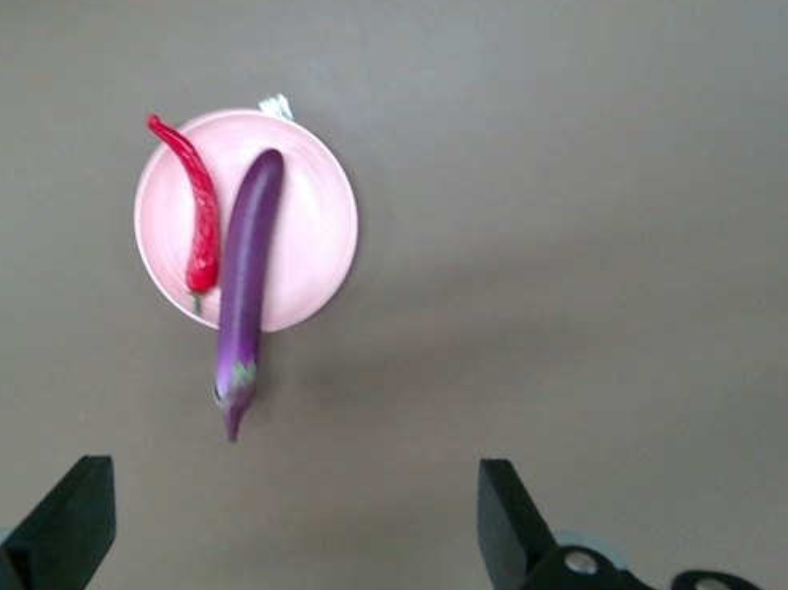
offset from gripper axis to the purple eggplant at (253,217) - Left: 6cm and up: 5cm
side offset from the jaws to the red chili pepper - Left: 11cm
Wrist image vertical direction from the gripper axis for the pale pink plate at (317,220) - Up
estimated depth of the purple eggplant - 53cm
